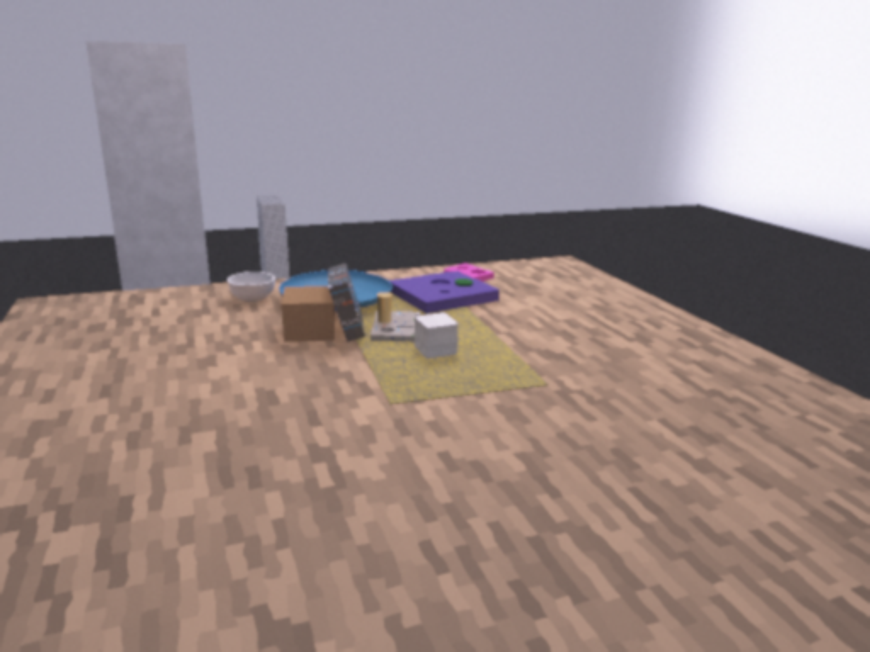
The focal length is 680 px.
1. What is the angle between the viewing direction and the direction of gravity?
69 deg.
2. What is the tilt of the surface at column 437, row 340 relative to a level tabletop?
90 deg.
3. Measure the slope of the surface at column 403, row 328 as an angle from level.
2 deg.
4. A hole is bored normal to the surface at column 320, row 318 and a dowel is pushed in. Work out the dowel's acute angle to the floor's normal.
90 deg.
